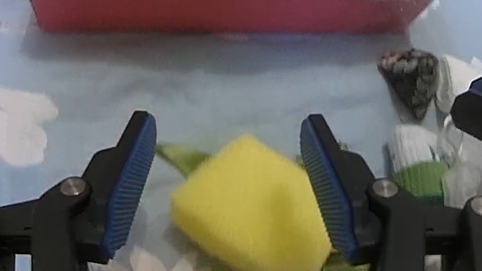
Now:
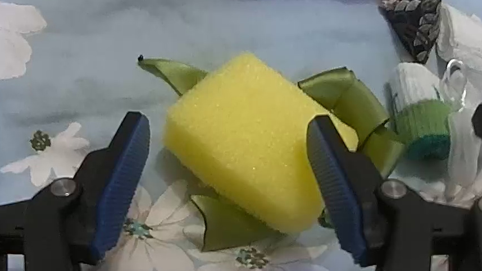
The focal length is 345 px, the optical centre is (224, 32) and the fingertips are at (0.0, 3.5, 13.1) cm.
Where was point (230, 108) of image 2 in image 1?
[232, 184]
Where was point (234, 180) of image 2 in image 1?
[237, 247]
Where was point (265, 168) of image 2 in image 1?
[265, 234]
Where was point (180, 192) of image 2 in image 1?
[191, 262]
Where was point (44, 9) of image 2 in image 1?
[55, 97]
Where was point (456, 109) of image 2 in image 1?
[451, 165]
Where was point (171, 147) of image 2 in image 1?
[179, 224]
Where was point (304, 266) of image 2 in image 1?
out of view
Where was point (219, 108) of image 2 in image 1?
[222, 185]
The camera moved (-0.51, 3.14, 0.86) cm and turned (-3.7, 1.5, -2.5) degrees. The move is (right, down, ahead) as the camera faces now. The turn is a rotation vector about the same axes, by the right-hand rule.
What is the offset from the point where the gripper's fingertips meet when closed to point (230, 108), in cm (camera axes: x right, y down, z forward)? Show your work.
Match in image 1: (232, 184)
Lens distortion: too large to triangulate
Depth by eye ≈ 12.6 cm
Right of the camera = (x − centre x) × depth / focal length = (230 − 224) × 12.6 / 345 = 0.2 cm
Down from the camera = (y − centre y) × depth / focal length = (108 − 32) × 12.6 / 345 = 2.8 cm
From the fingertips = (right, down, depth) − fingertips = (0.2, 2.8, 12.6) − (0.0, 3.5, 13.1) = (0.2, -0.7, -0.5) cm
Is that point where the fingertips would close? yes
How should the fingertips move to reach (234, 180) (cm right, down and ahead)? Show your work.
Match in image 1: (237, 247)
Lens distortion: too large to triangulate
Depth by eye ≈ 11.5 cm
Right of the camera ≈ 0.3 cm
Down from the camera ≈ 5.3 cm
From the fingertips = (right, down, depth) − fingertips = (0.3, 5.3, 11.5) − (0.0, 3.5, 13.1) = (0.3, 1.8, -1.6) cm
Is that point where the fingertips would close? maybe
